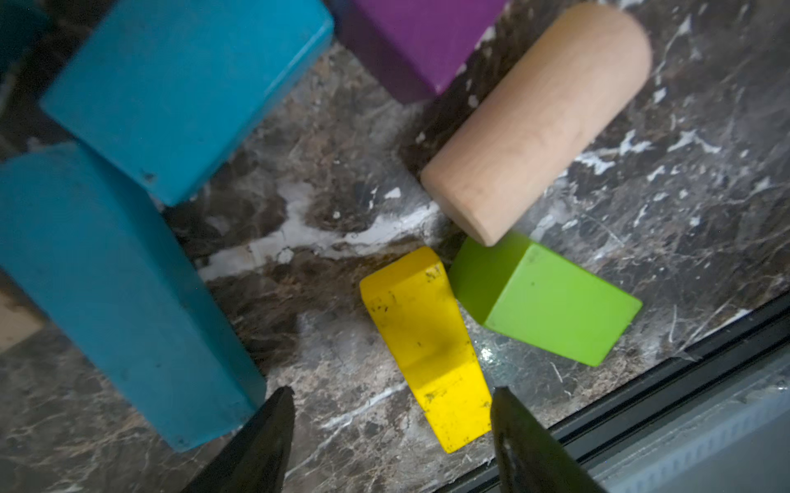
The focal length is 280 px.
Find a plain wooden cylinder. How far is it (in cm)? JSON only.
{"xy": [577, 77], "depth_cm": 6.8}
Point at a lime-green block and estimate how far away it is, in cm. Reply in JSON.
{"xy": [528, 295], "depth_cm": 8.7}
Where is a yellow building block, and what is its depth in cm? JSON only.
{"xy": [407, 293], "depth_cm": 9.4}
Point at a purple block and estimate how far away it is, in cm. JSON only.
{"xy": [412, 40], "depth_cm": 5.7}
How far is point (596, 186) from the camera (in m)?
0.115
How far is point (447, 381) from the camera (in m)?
0.113
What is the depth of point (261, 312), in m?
0.099
